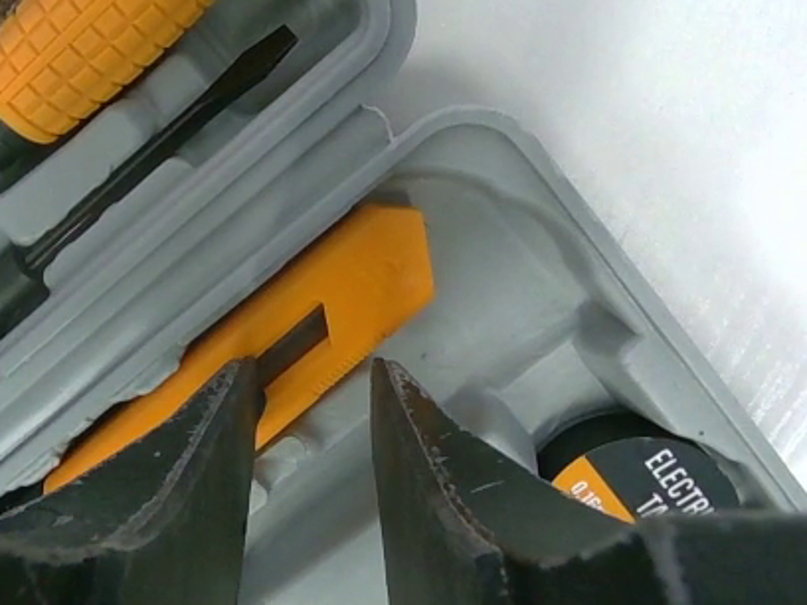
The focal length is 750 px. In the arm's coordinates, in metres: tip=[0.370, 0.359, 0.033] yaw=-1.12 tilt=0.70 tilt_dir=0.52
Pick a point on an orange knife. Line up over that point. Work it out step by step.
Orange knife: at (345, 275)
Going straight down, the gripper lands at: (299, 374)
Offset right in the image ≈ 0.009 m
Offset up in the image ≈ 0.020 m
Image right, in the arm's axes = (cos(yaw), sin(yaw)) = (cos(-1.12), sin(-1.12)) = (0.436, -0.900)
Image up, in the arm's axes = (-sin(yaw), cos(yaw)) = (0.900, 0.436)
Move = offset right * image right + offset up * image up = 0.009 * (0.436, -0.900) + 0.020 * (0.900, 0.436) = (0.022, 0.001) m
Target = tip + move = (0.370, 0.359) + (0.022, 0.001) = (0.392, 0.360) m
Distance to move = sqrt(0.022^2 + 0.001^2) = 0.022 m
Lined up before moving (within 0.02 m)? 0.022 >= 0.02, so no
